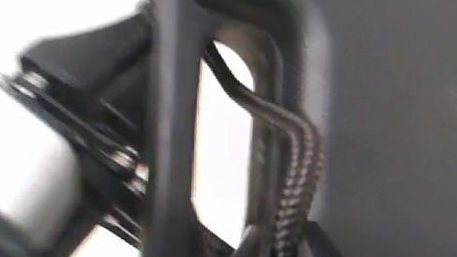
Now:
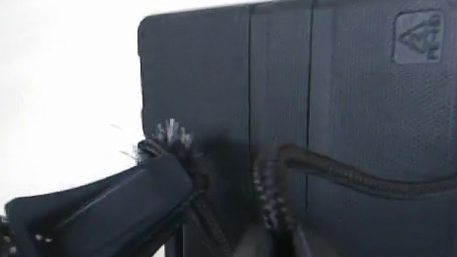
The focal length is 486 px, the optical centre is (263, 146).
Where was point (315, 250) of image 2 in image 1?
on the gripper
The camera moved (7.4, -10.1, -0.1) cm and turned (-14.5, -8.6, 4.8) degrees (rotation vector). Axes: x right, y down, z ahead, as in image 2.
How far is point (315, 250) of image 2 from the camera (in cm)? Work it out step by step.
Same point in image 1: it moves with the camera, so can't triangulate
Estimated depth ≈ 9.9 cm
